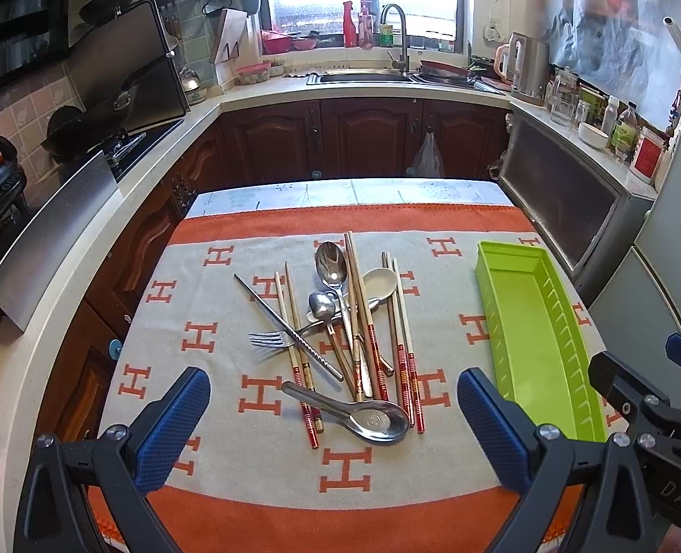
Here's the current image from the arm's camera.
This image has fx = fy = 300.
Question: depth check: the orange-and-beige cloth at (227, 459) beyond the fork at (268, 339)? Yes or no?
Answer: No.

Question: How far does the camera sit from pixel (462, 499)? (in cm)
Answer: 20.1 cm.

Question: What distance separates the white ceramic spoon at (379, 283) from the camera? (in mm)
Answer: 373 mm.

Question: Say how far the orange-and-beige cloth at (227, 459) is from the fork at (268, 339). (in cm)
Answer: 14.3 cm.

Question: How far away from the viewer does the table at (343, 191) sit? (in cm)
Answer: 55.6 cm.

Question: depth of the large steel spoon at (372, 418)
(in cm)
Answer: 26.7 cm.

